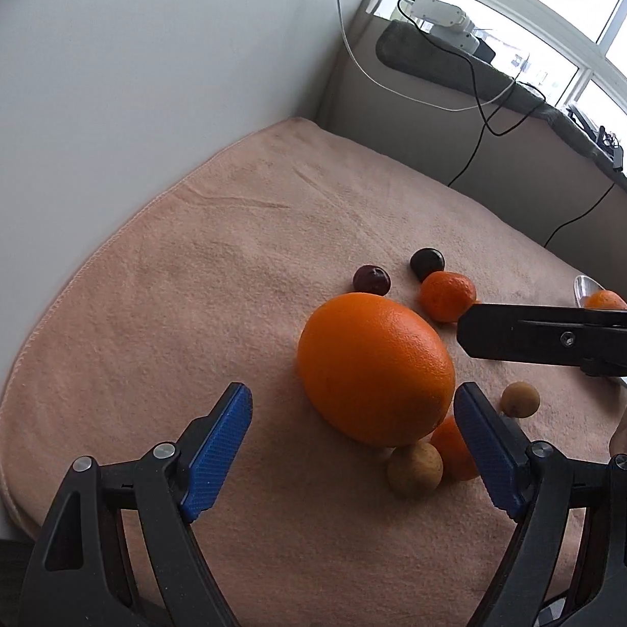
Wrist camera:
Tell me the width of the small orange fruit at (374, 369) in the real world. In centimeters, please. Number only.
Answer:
7
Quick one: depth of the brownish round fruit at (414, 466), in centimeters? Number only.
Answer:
12
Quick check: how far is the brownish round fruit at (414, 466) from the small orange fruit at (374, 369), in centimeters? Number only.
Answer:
5
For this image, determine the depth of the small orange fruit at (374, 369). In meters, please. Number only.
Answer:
0.11
